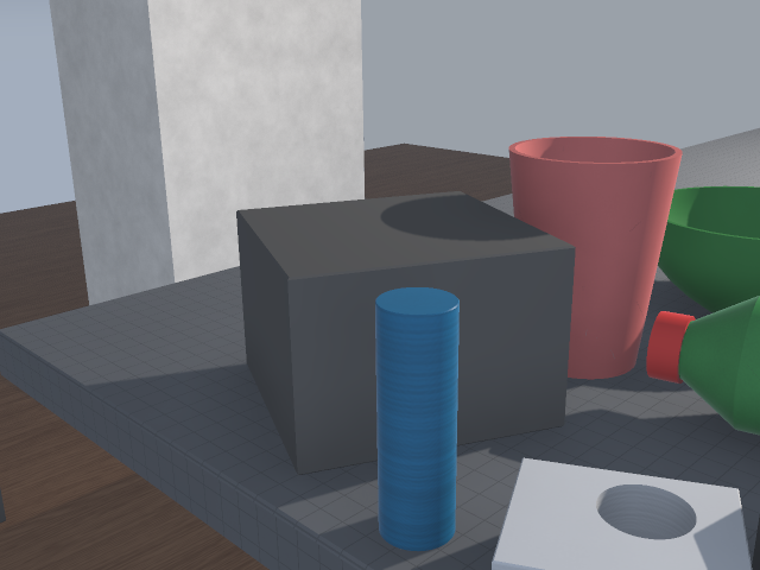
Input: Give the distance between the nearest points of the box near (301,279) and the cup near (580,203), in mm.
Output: ~10 mm
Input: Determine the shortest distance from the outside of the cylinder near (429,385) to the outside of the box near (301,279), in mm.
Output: ~33 mm
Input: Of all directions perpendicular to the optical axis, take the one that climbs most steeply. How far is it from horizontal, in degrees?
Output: ~71 degrees
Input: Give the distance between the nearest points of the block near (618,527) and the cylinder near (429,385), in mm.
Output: ~21 mm
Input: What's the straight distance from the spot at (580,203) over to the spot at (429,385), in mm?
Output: ~147 mm
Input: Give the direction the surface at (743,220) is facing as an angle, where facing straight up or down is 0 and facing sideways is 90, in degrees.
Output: ~69 degrees
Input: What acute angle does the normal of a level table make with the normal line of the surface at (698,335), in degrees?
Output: ~52 degrees
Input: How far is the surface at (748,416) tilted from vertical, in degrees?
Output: ~26 degrees
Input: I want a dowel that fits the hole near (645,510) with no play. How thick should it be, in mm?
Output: ~29 mm
